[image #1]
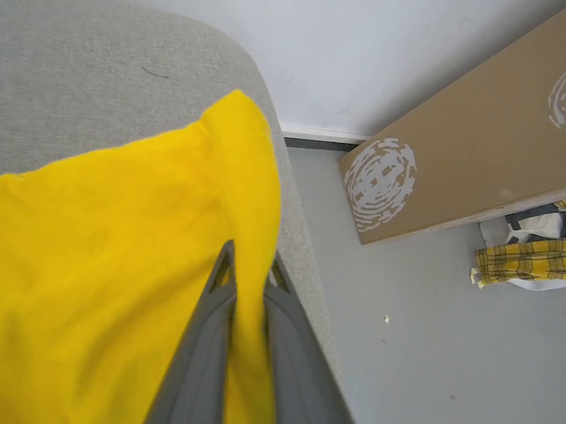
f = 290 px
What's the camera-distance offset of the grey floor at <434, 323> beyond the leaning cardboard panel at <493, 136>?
By about 9.3 inches.
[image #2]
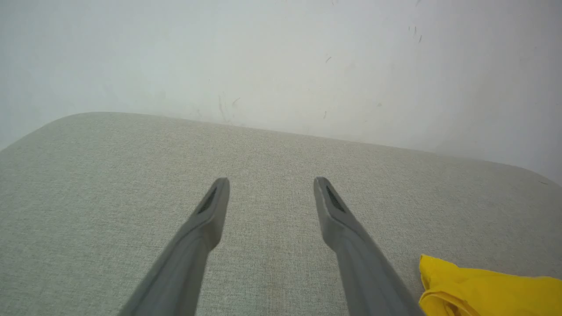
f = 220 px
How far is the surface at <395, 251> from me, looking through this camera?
8.7 inches, roughly.
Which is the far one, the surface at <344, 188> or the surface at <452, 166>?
It's the surface at <452, 166>.
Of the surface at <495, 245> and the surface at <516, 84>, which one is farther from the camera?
I'd go with the surface at <516, 84>.
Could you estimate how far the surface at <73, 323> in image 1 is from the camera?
Somewhere near 4.7 inches.
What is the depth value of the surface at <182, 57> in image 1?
Somewhere near 10.1 inches.
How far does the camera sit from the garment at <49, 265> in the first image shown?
Roughly 4.8 inches.
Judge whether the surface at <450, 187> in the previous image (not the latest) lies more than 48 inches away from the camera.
no
